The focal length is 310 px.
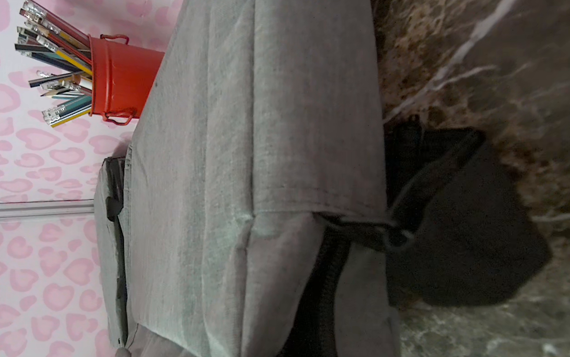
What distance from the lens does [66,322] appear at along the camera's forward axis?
27.49 inches

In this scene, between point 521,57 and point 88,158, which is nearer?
point 521,57

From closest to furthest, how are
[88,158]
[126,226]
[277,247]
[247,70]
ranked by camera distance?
[277,247] < [247,70] < [126,226] < [88,158]

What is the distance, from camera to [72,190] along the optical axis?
2.499 ft

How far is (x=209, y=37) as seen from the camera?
0.172 m

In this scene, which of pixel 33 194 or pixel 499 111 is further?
pixel 33 194

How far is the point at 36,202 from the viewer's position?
74.4cm

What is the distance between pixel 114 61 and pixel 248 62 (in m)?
0.329

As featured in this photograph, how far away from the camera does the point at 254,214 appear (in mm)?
102

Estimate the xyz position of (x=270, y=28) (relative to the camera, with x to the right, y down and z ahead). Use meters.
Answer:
(-0.007, -0.053, 0.125)

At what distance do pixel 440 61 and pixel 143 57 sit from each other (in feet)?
1.192

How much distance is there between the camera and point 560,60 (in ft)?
0.461

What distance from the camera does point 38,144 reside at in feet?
1.910

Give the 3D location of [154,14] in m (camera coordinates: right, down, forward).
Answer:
(-0.199, -0.227, 0.455)

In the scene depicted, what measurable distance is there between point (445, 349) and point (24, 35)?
47.6 cm

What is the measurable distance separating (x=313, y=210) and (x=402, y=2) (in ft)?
0.464

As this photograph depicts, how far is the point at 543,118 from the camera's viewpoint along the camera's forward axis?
143 millimetres

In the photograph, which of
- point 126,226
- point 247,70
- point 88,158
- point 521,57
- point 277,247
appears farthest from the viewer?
point 88,158

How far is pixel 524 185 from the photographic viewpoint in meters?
0.147

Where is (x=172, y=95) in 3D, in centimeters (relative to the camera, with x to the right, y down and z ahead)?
(-9.0, -6.1, 23.8)

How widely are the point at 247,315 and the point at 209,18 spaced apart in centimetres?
16.0
